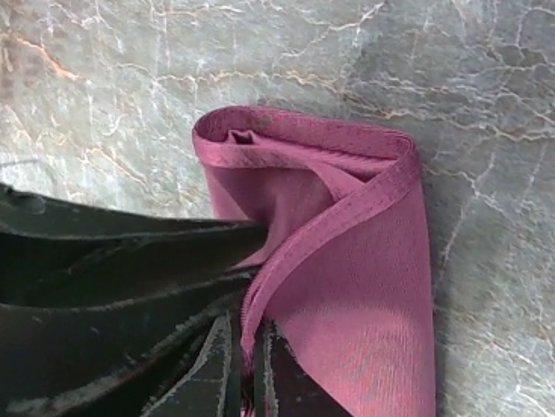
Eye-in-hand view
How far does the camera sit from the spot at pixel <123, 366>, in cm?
11.4 cm

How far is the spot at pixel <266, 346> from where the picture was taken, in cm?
11.9 cm

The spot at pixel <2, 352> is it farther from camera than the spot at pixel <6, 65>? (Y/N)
N

